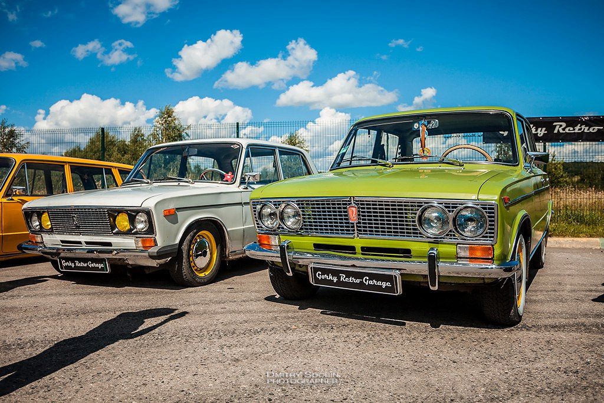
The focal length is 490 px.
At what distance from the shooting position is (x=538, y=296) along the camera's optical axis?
4762 mm

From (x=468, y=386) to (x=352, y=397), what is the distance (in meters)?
0.66

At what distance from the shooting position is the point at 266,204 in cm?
418

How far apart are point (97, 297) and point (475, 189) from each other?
376cm

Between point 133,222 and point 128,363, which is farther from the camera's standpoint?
point 133,222

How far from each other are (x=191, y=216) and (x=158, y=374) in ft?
8.29

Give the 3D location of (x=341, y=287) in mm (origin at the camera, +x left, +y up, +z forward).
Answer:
(-297, -653, 3703)

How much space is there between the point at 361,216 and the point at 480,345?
122 centimetres

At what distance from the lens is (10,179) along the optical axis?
6.74 meters

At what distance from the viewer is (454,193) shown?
10.8ft

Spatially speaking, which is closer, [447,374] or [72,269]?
[447,374]

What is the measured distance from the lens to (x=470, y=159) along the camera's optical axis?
4488 mm

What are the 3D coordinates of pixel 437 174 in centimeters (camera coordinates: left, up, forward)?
(-107, 21, 385)

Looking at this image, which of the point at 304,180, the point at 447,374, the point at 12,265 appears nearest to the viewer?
the point at 447,374

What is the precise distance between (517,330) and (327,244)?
1.57 metres

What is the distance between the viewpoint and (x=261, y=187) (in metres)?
4.38

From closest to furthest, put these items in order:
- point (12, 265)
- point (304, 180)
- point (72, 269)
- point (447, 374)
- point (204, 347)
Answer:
point (447, 374)
point (204, 347)
point (304, 180)
point (72, 269)
point (12, 265)

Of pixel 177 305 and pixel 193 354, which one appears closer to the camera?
pixel 193 354

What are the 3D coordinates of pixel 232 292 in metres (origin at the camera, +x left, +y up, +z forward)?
(0.71, -0.94, 5.04)

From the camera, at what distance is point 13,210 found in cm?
660

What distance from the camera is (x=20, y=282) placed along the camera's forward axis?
18.6 feet

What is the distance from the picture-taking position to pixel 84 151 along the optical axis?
12.3m

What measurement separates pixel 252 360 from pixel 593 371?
6.74ft
